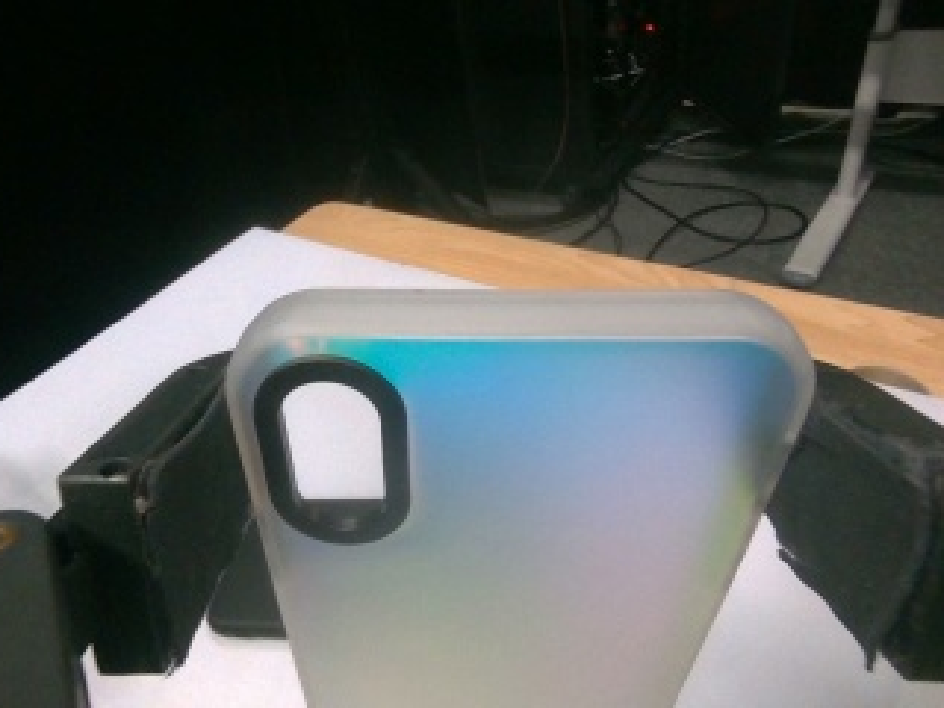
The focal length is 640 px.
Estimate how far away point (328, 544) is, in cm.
7.9
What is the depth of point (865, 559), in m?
0.072
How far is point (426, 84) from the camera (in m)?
1.481
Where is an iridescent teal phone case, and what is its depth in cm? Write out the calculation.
Location: (505, 520)
Edges: (255, 500), (765, 500)
Apparent size = 765 − 255 = 510 px
Physical size ≈ 6.1 cm
Depth = focal length × physical size ÷ apparent size = 640 × 6.1 ÷ 510 = 7.7 cm
